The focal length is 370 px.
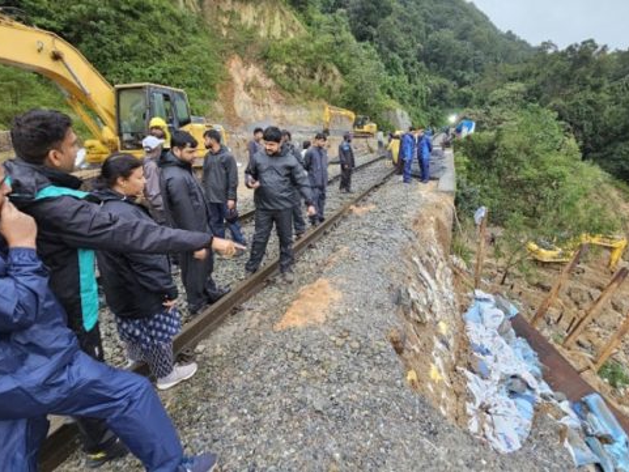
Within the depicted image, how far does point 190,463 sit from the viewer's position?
2.05 m

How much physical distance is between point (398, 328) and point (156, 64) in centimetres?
1683

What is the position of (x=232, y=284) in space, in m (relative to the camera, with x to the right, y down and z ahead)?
(-1.04, 0.62, 4.82)

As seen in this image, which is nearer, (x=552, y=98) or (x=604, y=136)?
(x=604, y=136)

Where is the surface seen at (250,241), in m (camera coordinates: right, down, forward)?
(-1.06, 0.09, 6.31)

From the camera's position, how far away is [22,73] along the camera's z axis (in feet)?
39.3

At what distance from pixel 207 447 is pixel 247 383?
1.96ft

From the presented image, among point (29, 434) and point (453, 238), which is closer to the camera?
point (29, 434)

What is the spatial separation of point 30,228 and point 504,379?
577 cm

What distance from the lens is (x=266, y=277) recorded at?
16.0 feet

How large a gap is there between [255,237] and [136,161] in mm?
2448

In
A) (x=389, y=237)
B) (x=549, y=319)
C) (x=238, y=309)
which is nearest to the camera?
(x=238, y=309)

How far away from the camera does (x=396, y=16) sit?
187ft

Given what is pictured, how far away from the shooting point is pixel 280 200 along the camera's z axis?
4.54 metres

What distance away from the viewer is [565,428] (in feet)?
14.7

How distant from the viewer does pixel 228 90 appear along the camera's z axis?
64.1 feet

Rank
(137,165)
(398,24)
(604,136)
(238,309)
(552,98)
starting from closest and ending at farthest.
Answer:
(137,165) < (238,309) < (604,136) < (552,98) < (398,24)

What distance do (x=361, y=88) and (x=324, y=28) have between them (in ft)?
20.8

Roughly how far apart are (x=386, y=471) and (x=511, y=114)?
3631 centimetres

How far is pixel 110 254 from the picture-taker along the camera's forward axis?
2.47m

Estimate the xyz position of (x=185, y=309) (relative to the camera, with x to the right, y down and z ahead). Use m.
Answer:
(-1.44, 0.82, 4.24)

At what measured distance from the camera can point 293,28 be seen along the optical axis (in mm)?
25523

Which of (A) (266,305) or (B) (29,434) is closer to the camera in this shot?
(B) (29,434)
